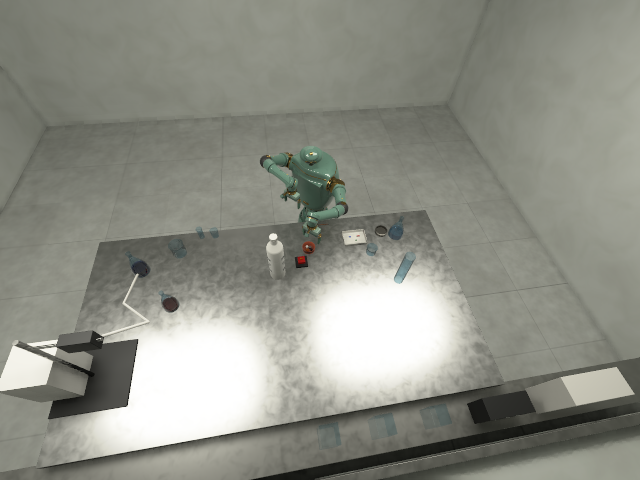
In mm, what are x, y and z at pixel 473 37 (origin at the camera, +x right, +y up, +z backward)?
(2123, 2800, -4375)

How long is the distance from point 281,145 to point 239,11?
1.582m

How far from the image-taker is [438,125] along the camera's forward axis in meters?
4.858

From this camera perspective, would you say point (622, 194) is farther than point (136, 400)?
Yes

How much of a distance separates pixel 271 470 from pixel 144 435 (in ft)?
2.314

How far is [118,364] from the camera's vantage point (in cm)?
187.8

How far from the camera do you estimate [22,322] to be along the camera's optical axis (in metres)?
2.851

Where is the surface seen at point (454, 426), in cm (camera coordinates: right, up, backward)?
(78.5, -108.8, -184.6)

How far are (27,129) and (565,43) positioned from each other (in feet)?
20.517

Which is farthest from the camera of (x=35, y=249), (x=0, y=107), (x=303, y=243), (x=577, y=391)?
(x=0, y=107)

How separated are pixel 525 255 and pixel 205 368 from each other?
11.308 ft

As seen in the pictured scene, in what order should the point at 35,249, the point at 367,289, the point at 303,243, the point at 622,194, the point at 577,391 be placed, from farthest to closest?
the point at 35,249
the point at 622,194
the point at 303,243
the point at 367,289
the point at 577,391

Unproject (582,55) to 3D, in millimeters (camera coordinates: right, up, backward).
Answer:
(2443, 1717, -2944)

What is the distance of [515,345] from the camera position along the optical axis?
9.627 ft

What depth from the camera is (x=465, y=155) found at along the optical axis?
4.475m

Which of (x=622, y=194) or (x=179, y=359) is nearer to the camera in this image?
(x=179, y=359)

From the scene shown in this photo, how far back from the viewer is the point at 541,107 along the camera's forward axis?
343.9cm

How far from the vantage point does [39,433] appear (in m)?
2.382

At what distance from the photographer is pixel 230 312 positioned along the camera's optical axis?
2.109 m

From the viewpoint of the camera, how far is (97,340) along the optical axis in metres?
1.448

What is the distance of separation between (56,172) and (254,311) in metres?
3.612

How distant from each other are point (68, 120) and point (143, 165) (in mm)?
1461

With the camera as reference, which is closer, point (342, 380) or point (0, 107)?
point (342, 380)
